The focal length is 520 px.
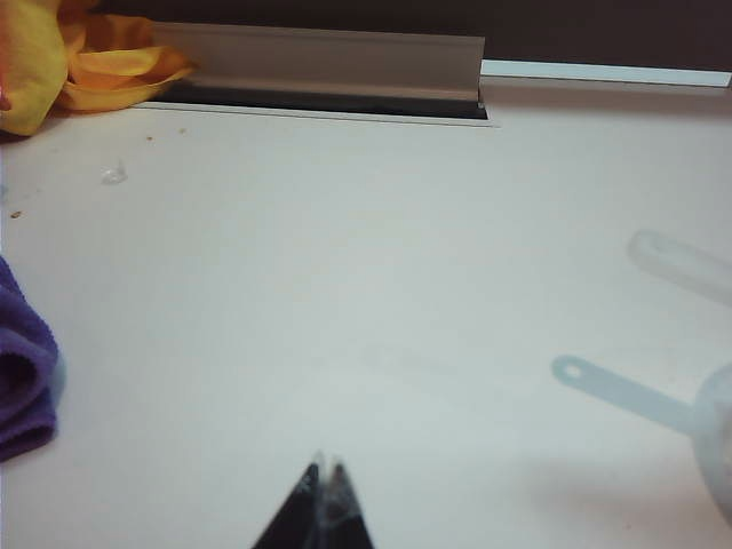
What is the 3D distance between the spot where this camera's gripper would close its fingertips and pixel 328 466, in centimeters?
13.7

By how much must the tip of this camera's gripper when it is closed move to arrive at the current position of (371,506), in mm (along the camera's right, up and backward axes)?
(7, -55, -116)

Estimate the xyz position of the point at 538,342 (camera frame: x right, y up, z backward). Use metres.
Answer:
(0.089, -0.036, -0.285)

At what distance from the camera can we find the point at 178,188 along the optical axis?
0.403m

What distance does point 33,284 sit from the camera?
310mm

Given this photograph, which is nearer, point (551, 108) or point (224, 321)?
point (224, 321)

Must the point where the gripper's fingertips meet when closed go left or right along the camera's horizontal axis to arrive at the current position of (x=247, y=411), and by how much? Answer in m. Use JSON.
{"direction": "left", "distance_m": 0.051}

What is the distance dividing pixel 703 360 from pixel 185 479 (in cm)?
26.4

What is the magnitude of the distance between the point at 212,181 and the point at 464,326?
0.239m

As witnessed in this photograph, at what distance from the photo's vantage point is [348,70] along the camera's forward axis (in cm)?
58.6

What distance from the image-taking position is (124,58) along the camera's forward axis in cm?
51.8

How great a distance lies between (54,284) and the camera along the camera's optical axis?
31.1cm

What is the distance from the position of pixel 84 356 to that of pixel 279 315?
3.97 inches

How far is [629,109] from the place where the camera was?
0.559m

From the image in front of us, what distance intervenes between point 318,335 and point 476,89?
0.417 meters

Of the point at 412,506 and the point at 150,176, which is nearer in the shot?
the point at 412,506

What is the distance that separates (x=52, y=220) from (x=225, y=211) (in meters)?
0.117

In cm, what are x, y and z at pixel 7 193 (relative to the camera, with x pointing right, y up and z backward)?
(-27.5, 6.1, -38.9)

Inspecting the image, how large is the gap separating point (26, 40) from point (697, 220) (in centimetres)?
55.8

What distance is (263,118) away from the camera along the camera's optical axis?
51.3 cm

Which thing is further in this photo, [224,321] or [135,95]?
[135,95]

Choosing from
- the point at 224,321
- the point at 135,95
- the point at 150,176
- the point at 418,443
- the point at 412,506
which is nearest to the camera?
the point at 412,506

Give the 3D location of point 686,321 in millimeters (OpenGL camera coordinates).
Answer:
(179, -26, -301)

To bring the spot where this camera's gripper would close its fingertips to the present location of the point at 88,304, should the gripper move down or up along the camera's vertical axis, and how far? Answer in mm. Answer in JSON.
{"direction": "up", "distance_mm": 22}

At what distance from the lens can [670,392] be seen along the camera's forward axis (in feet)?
0.853

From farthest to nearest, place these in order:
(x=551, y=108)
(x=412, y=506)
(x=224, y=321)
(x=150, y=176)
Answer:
(x=551, y=108), (x=150, y=176), (x=224, y=321), (x=412, y=506)

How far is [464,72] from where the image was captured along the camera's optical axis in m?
0.583
